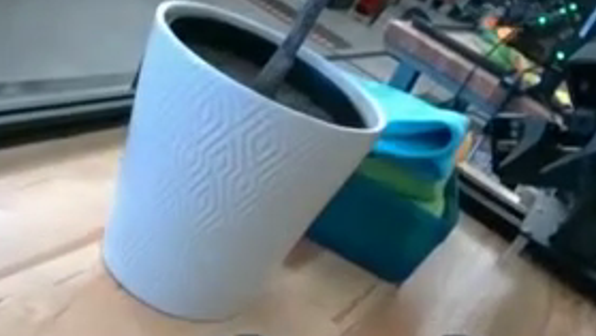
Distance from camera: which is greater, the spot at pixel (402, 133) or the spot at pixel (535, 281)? I think the spot at pixel (535, 281).
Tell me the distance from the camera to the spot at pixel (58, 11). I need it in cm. It's 357.3 centimeters away.
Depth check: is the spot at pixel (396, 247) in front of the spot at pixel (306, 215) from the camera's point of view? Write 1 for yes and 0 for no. 0
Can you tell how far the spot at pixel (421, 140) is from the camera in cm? Roughly 50.7 centimeters.
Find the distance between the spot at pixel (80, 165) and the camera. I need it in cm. The camera is 47.0 centimeters from the spot at pixel (80, 165).
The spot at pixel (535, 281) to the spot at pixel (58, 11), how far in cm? I get 335.1 centimeters.
